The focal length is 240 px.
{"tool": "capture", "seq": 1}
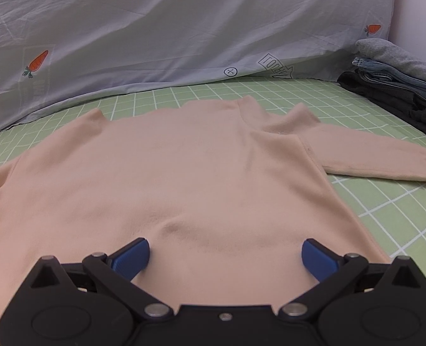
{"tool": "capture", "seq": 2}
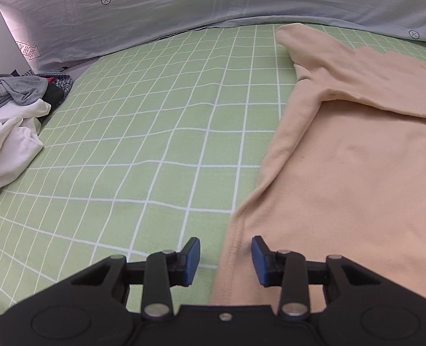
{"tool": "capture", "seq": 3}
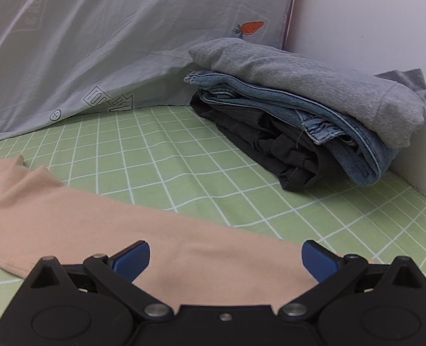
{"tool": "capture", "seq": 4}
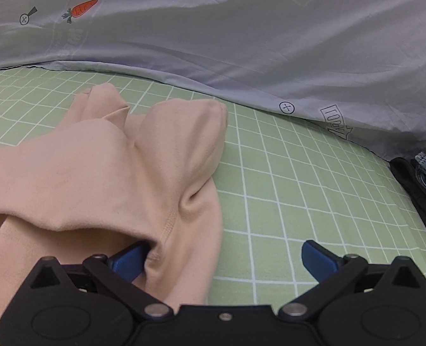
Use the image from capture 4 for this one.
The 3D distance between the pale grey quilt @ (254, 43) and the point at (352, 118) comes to 24 cm.
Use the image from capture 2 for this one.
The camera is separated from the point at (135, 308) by 14 cm.
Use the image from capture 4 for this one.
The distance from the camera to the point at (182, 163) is 19 cm.
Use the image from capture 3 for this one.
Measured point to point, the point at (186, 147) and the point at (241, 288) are 23 cm apart.
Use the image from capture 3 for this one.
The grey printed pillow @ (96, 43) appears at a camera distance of 38 cm.
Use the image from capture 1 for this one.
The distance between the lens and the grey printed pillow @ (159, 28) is 43 cm.
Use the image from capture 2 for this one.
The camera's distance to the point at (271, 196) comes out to 19 cm.
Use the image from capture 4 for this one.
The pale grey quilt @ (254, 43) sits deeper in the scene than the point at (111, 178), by 23 cm.
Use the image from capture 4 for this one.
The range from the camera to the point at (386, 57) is 33 cm.
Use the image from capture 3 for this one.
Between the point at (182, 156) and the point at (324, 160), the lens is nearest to the point at (324, 160).
